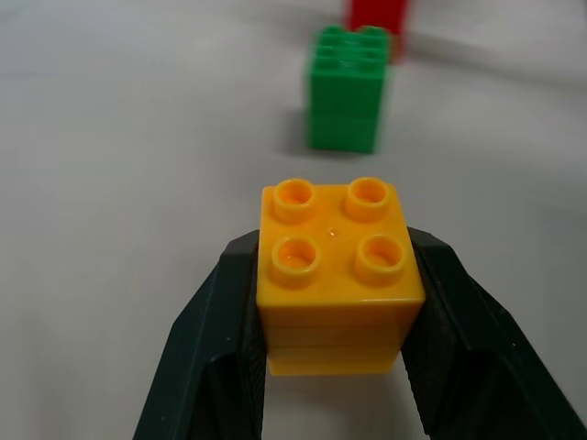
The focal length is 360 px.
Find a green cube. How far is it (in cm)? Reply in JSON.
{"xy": [348, 87], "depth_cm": 13.5}
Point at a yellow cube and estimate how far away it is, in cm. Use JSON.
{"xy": [339, 276], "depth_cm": 7.0}
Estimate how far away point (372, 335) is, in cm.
7.7
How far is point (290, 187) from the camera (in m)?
0.082
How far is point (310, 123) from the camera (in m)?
0.150
